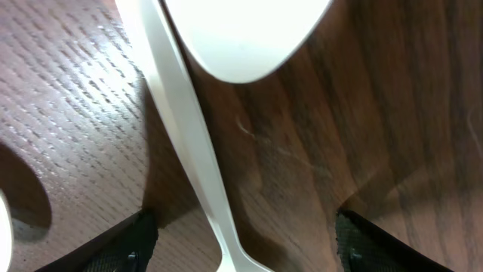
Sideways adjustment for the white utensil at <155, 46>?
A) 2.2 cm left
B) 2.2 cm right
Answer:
A)
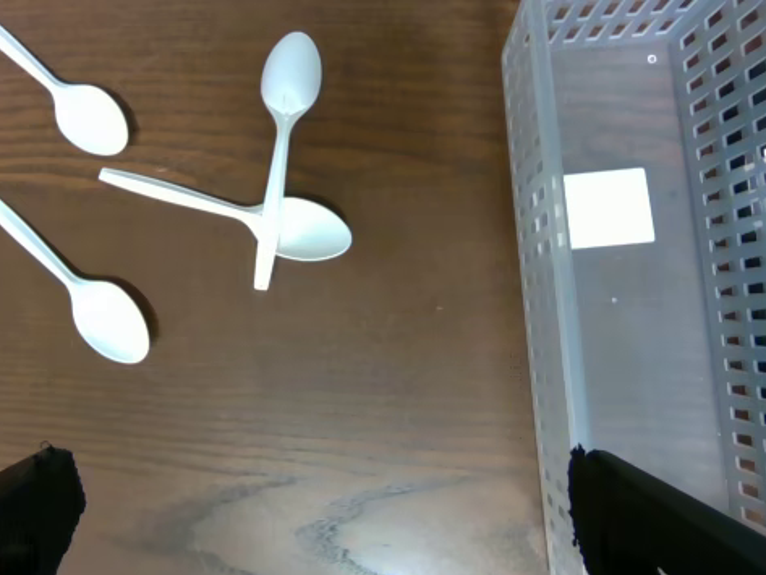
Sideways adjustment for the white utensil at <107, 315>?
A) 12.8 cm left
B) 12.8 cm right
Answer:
A)
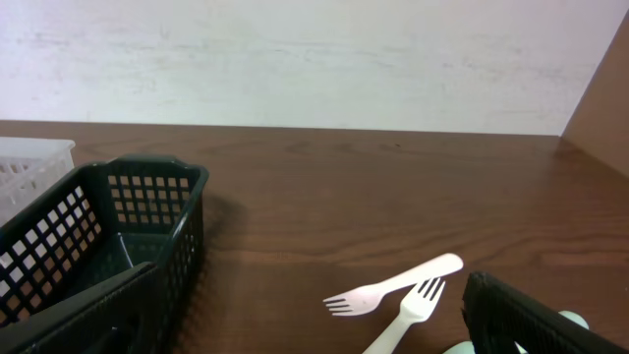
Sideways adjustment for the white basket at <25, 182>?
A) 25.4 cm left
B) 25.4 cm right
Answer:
A)
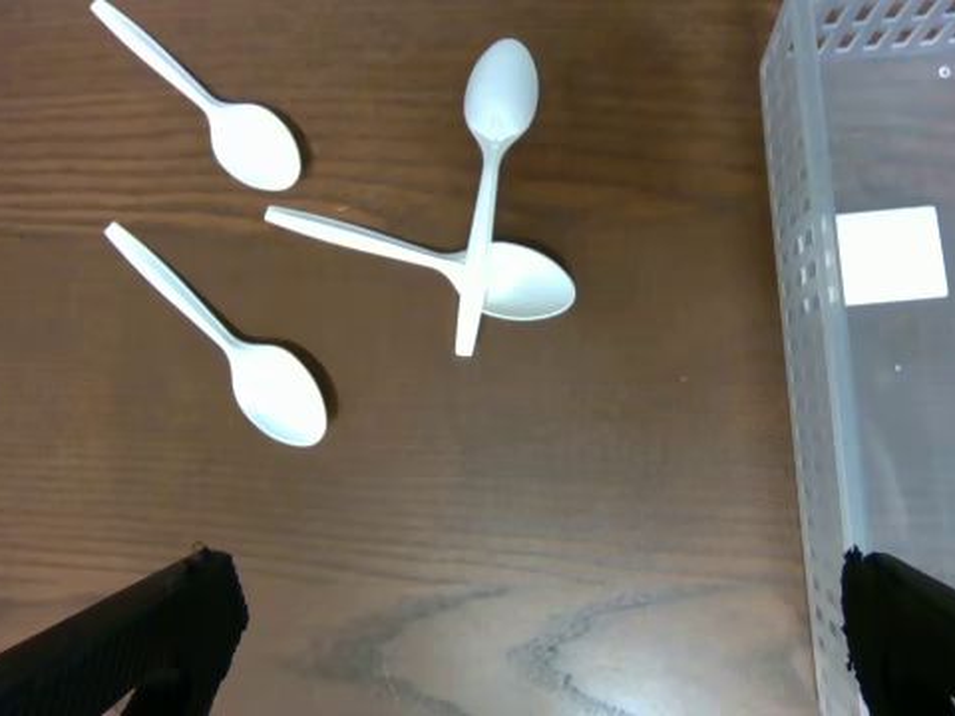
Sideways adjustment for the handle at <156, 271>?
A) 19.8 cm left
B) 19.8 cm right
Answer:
A)
